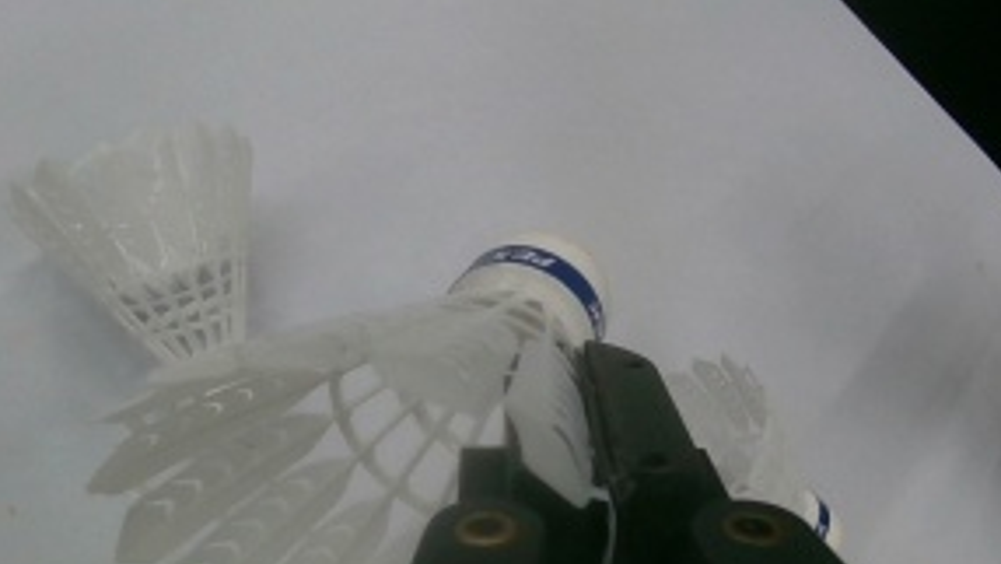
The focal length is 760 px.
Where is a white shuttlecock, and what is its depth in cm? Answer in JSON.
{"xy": [134, 211], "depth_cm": 18.3}
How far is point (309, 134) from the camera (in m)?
0.266
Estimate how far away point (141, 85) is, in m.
0.248
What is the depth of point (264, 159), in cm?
25.5
